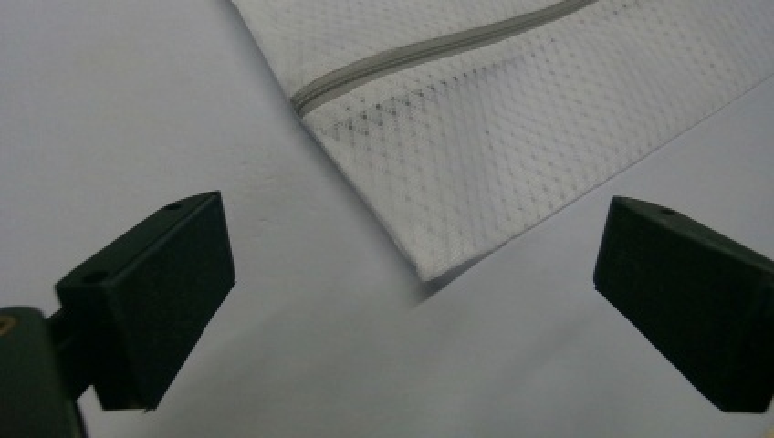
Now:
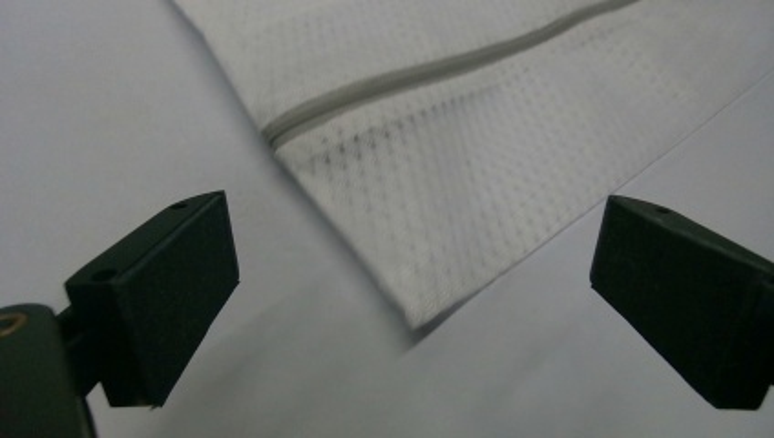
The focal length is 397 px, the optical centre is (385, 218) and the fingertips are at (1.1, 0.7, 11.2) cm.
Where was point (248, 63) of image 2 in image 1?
[279, 35]
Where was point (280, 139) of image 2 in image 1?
[306, 107]
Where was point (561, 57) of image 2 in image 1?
[590, 27]
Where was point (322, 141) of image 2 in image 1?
[346, 108]
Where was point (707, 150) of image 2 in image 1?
[743, 123]
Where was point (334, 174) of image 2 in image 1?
[357, 139]
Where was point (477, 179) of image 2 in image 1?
[494, 147]
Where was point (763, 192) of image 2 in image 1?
out of view
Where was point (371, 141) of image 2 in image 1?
[392, 109]
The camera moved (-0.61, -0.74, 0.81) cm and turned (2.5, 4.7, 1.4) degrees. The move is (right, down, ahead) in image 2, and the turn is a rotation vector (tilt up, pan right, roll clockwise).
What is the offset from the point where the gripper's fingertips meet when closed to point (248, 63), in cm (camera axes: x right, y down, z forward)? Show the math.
Same point in image 1: (279, 35)
Lens distortion: small
Corrected for the turn = (279, 35) rotated by (-2.5, -4.7, -1.4) degrees = (241, 54)
Parallax in y = 54 − 63 = -9 px, too small to triangulate
Depth by eye ≈ 18.1 cm
Right of the camera = (x − centre x) × depth / focal length = (248 − 385) × 18.1 / 397 = -6.2 cm
Down from the camera = (y − centre y) × depth / focal length = (63 − 218) × 18.1 / 397 = -7.1 cm
Offset = (right, down, depth) − fingertips = (-6.2, -7.1, 18.1) − (1.1, 0.7, 11.2) = (-7.3, -7.8, 6.9) cm
Between the fingers? no
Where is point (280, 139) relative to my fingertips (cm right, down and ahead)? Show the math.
Same point in image 1: (306, 107)
Lens distortion: small, but the point shifts too little to triangulate reliably
Depth by eye ≈ 15.4 cm
Right of the camera = (x − centre x) × depth / focal length = (280 − 385) × 15.4 / 397 = -4.1 cm
Down from the camera = (y − centre y) × depth / focal length = (139 − 218) × 15.4 / 397 = -3.1 cm
Offset = (right, down, depth) − fingertips = (-4.1, -3.1, 15.4) − (1.1, 0.7, 11.2) = (-5.2, -3.8, 4.2) cm
Between the fingers? no
